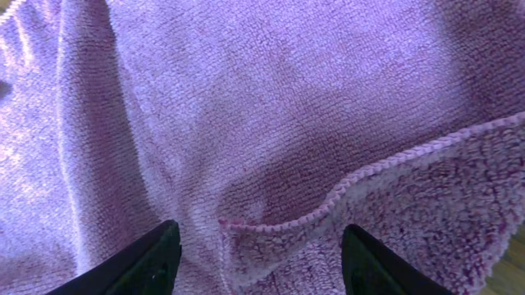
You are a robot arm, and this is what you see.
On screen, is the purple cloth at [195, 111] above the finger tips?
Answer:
yes
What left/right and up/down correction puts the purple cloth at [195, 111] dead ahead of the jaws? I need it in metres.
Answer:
0.031 m to the left; 0.034 m up
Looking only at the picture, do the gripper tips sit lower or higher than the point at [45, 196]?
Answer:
lower
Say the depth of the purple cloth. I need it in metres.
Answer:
around 0.125 m
